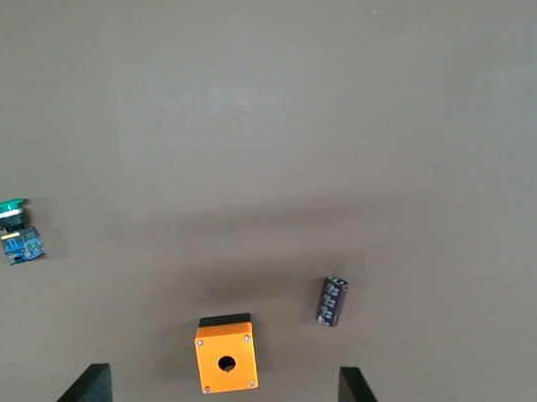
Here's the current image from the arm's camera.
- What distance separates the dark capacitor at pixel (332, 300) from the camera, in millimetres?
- 517 millimetres
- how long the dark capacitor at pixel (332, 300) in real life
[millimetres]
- 69 millimetres
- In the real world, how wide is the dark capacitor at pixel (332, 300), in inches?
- 1.3 inches
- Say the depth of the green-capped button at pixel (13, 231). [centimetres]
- 47.9 centimetres
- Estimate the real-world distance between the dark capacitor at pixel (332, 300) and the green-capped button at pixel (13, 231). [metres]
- 0.415 metres
